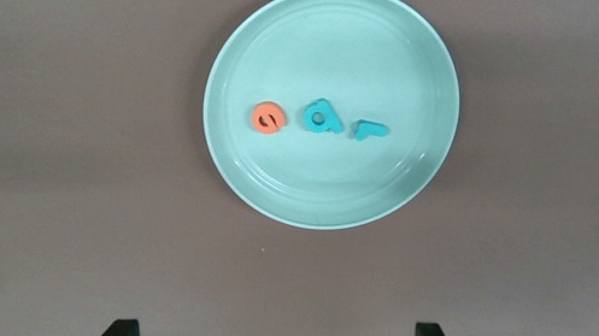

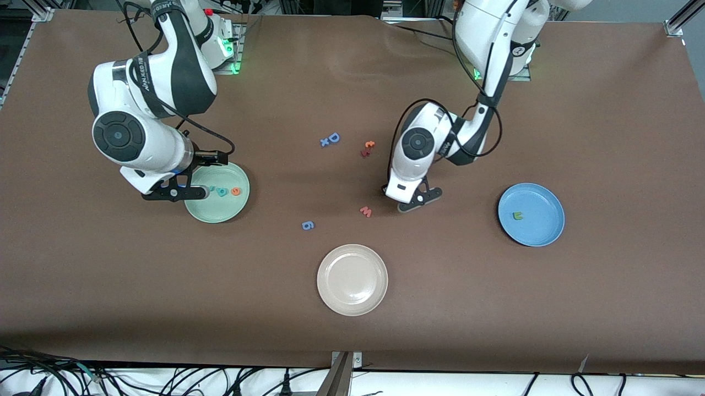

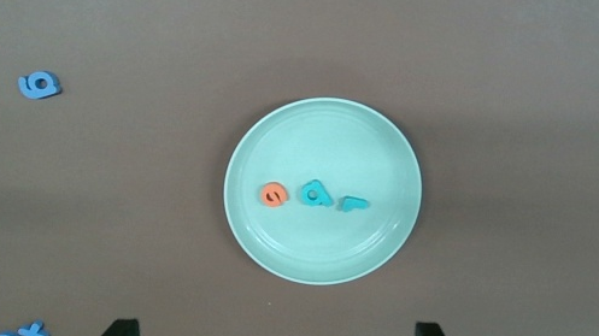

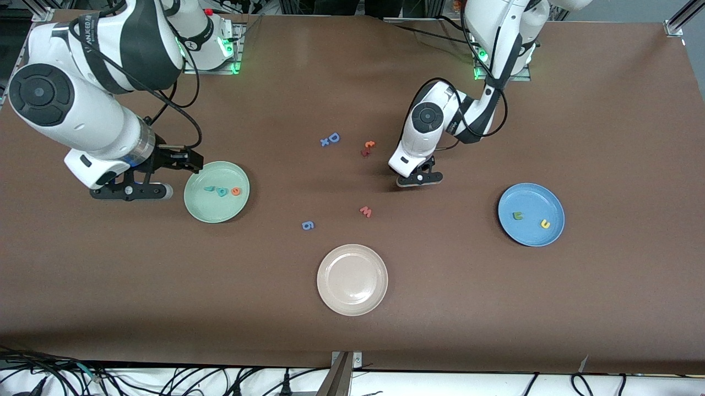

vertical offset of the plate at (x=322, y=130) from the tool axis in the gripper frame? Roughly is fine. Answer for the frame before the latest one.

Up by 6 cm.

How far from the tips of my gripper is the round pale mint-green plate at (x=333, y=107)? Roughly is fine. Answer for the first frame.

24 cm.

